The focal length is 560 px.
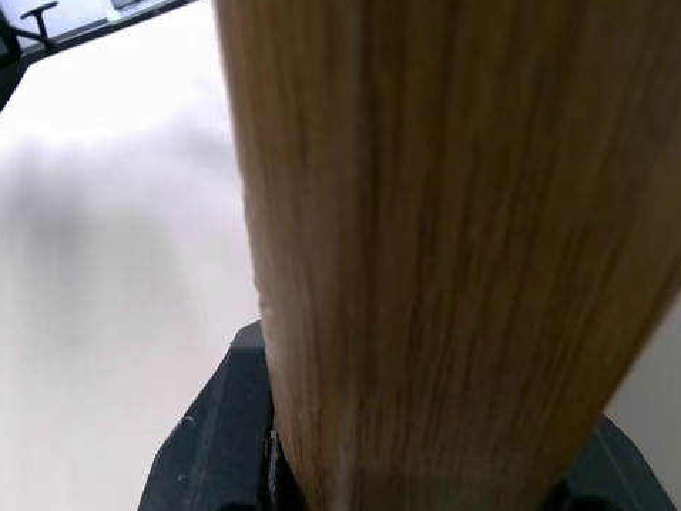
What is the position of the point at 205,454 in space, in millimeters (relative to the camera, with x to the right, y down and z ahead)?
(-15, 22, 60)

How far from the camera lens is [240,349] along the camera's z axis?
0.073m

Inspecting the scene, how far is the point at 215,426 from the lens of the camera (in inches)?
2.45

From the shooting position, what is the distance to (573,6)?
0.033m

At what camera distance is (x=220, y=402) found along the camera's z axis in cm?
6.5

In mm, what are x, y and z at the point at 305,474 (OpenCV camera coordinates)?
(-4, 24, 62)

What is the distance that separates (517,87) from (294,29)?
1.4 cm

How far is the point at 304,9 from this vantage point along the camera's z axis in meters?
0.035

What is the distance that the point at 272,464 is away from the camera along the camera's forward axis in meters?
0.060

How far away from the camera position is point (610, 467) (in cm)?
6.1

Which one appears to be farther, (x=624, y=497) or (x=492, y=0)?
(x=624, y=497)

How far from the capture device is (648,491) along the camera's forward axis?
6.0 centimetres

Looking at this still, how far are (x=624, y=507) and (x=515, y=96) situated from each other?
47 mm

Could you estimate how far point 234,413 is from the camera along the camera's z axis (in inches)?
2.51

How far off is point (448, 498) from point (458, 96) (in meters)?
0.043

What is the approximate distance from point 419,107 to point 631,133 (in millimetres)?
14

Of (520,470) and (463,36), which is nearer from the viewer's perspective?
(463,36)

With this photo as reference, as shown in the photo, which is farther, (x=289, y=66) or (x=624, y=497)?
(x=624, y=497)

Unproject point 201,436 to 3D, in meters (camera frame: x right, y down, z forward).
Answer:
(-0.016, 0.020, 0.062)
